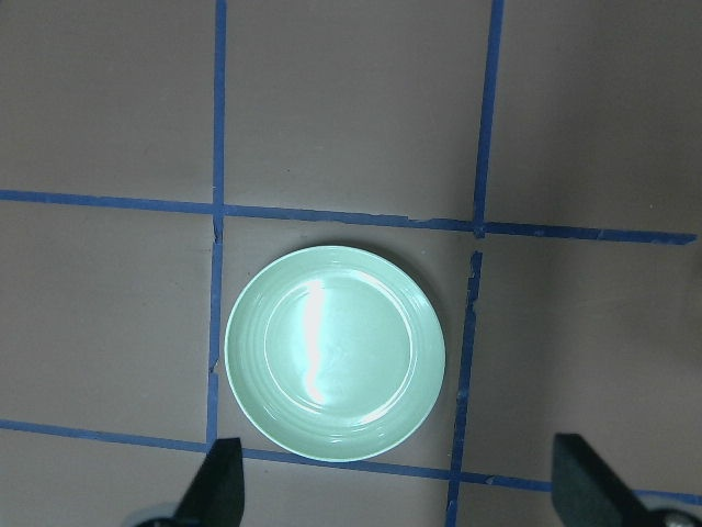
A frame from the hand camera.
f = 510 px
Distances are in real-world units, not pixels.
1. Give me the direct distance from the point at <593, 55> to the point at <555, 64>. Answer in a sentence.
The distance separating the point at <593, 55> and the point at <555, 64> is roughly 3.2 cm.
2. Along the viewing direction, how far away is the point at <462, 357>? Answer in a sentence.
The depth of the point at <462, 357> is 47.7 cm.
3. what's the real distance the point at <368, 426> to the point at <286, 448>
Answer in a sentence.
Measured in 3D, the distance from the point at <368, 426> to the point at <286, 448> is 8.0 cm.
